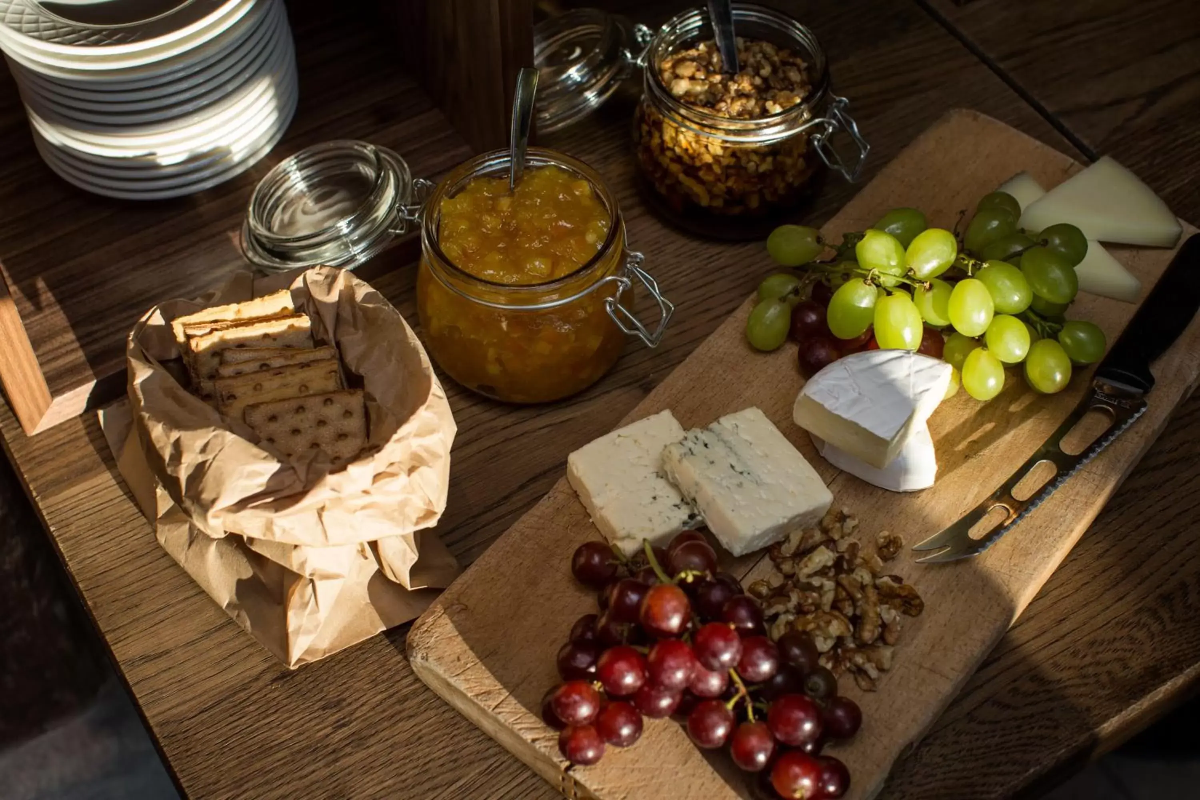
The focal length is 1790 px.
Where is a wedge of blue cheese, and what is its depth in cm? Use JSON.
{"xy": [747, 481], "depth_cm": 91.3}
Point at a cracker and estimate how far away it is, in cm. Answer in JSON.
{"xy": [276, 385], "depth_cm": 90.5}
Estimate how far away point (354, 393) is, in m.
0.905
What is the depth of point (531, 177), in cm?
98.0
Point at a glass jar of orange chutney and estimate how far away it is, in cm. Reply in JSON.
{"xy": [527, 277], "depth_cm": 94.1}
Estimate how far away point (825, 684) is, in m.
0.854
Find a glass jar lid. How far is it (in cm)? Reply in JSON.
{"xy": [330, 207], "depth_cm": 106.2}
